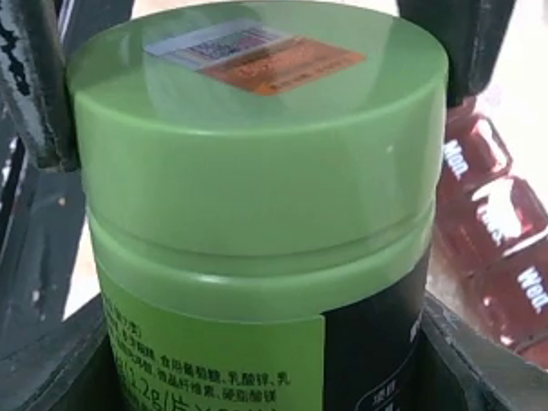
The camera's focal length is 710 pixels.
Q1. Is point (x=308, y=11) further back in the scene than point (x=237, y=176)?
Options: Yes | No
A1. Yes

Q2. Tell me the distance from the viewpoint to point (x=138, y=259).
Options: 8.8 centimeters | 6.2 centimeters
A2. 8.8 centimeters

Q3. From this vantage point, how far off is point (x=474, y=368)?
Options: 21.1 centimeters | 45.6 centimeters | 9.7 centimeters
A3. 9.7 centimeters

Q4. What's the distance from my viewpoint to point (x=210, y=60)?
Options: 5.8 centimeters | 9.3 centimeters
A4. 9.3 centimeters

